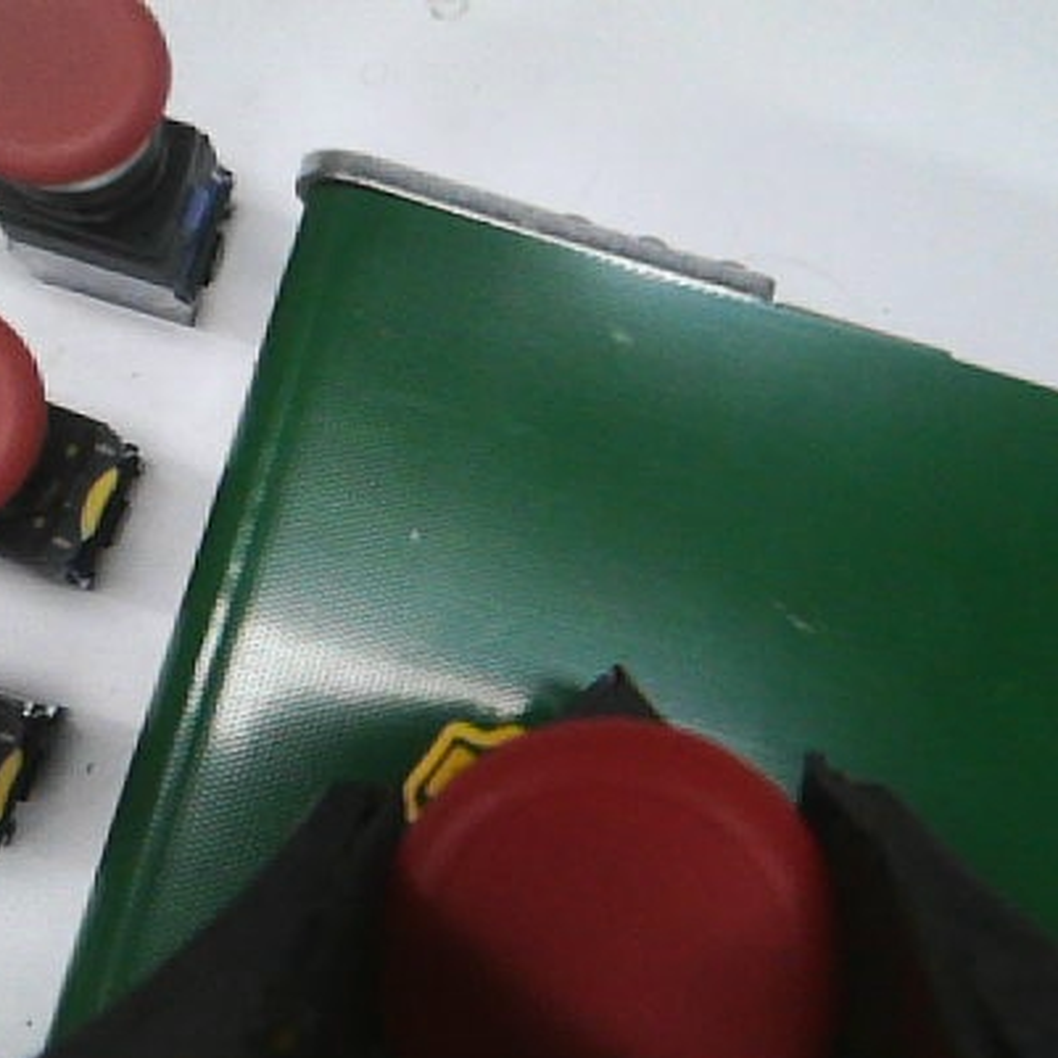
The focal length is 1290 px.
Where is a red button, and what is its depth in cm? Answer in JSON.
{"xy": [610, 930], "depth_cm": 10.4}
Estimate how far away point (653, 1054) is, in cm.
10.2
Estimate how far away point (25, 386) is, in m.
0.194
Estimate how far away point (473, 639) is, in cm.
20.4
